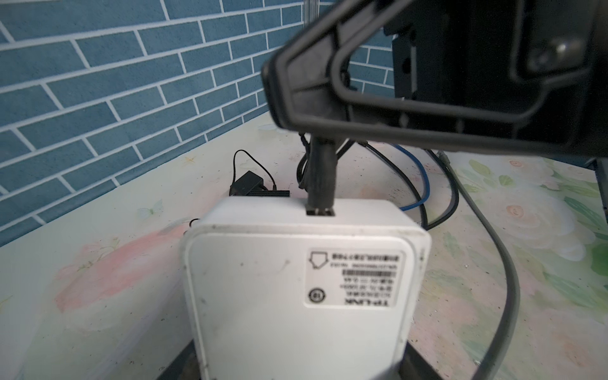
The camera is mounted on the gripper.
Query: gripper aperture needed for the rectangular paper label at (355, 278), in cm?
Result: 1.5 centimeters.
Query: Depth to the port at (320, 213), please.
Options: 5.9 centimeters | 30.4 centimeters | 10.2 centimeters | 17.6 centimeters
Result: 5.9 centimeters
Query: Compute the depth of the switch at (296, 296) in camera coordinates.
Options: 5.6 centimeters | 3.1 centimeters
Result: 5.6 centimeters
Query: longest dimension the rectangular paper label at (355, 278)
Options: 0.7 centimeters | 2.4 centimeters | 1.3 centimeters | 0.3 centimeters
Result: 2.4 centimeters
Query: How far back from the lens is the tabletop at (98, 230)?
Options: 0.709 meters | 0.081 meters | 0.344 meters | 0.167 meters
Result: 0.344 meters
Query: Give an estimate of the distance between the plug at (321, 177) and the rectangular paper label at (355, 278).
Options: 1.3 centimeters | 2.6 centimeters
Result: 2.6 centimeters
